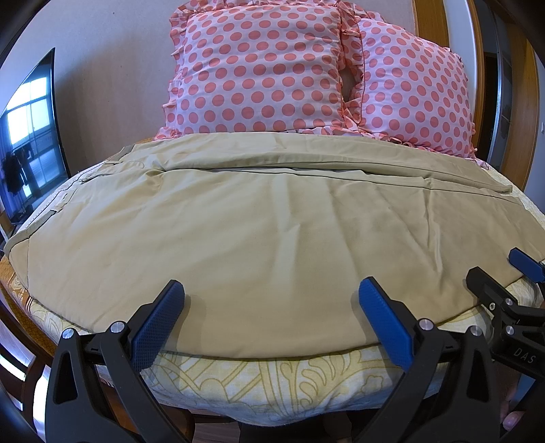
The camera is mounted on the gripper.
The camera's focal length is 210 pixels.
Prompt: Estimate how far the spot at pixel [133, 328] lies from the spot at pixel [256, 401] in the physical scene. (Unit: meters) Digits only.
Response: 0.061

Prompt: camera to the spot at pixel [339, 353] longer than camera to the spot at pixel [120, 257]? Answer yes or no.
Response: no

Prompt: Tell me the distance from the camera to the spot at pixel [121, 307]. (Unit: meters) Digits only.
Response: 0.096

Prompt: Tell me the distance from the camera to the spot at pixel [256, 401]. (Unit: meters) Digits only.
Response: 0.068

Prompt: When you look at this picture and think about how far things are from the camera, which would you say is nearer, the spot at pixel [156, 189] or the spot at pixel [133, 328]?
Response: spot at pixel [133, 328]

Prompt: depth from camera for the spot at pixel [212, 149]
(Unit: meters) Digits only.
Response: 0.345

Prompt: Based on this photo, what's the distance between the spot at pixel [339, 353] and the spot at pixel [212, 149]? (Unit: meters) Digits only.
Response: 0.352

